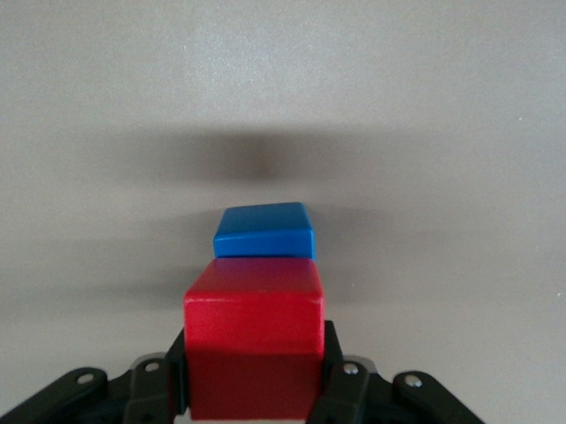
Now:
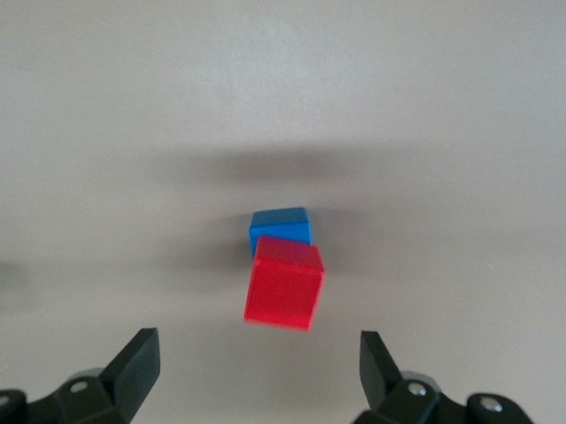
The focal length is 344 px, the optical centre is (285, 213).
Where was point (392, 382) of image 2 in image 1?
on the gripper
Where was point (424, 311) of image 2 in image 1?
[460, 351]
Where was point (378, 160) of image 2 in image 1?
[414, 135]
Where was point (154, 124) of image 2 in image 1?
[63, 63]
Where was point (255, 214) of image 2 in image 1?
[226, 212]
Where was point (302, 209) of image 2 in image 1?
[299, 206]
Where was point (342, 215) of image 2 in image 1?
[356, 217]
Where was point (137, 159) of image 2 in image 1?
[38, 119]
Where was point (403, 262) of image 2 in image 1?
[438, 285]
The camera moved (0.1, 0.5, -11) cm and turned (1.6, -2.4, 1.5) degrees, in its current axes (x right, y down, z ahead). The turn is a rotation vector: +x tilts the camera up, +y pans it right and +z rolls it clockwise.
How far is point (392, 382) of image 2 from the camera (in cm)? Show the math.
Same point in image 1: it moves with the camera, so can't triangulate
Depth by eye ≈ 11.3 cm
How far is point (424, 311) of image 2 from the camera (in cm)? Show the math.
Same point in image 1: (460, 351)
Lens distortion: small
Without the rotation = (460, 351) rotated by (-1.6, 2.4, -1.5) degrees = (485, 361)
Shift in x = 485 − 424 = 61 px
Pixels from centre = 485 − 285 = 200 px
Depth = (focal length × move right − pixels from centre × move ahead) / shift = (344 × 0.1 − 200 × (-11)) / 61 = (34.4 − (-2200)) / 61 = 2234.4 / 61 = 36.6 cm
